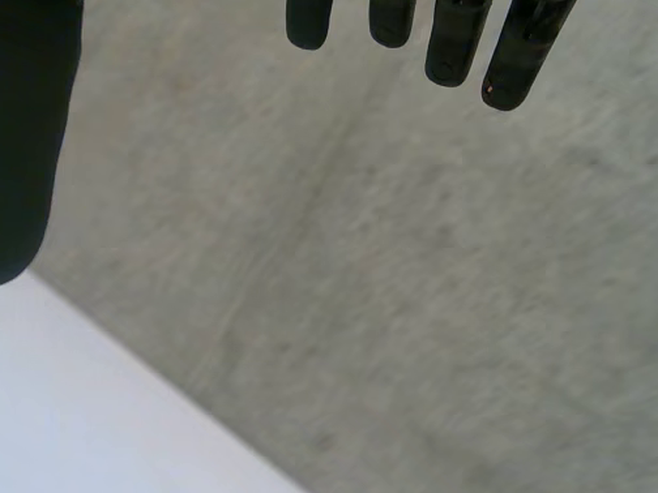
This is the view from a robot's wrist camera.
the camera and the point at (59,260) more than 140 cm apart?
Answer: No
